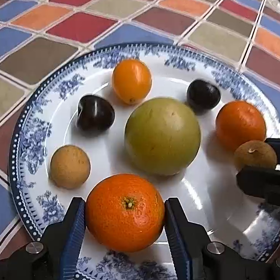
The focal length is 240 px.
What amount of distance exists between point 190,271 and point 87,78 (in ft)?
0.559

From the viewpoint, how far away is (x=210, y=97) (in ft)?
0.587

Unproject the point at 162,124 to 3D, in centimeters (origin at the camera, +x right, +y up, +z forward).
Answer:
(1.2, 0.9, 13.1)

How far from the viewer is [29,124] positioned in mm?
159

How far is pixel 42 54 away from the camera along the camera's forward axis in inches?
8.82

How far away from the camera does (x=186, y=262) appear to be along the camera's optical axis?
0.072 m

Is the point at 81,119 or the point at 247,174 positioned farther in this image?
the point at 81,119

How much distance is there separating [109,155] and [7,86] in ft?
0.417

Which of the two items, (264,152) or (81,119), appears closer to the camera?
(264,152)

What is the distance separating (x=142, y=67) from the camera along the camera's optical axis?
17.8 centimetres

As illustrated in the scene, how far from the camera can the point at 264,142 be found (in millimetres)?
132

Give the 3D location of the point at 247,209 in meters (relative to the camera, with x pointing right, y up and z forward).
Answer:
(0.075, -0.047, 0.145)

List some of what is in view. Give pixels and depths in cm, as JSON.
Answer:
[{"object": "tan longan", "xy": [69, 166], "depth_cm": 13.3}, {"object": "green-yellow fruit", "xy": [162, 137], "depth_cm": 13.1}, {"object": "orange", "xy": [125, 212], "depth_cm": 9.9}, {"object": "blue-and-white plate", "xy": [35, 144], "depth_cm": 15.3}, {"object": "checkered tablecloth", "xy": [66, 18], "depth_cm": 26.9}, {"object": "brown longan", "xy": [255, 154], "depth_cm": 12.9}]

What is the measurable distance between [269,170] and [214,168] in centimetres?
5.4

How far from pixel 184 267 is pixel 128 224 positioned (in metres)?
0.033

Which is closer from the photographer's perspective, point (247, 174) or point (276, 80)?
point (247, 174)

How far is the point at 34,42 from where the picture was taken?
0.237 meters

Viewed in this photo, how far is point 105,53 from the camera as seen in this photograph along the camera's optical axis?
20.9 centimetres
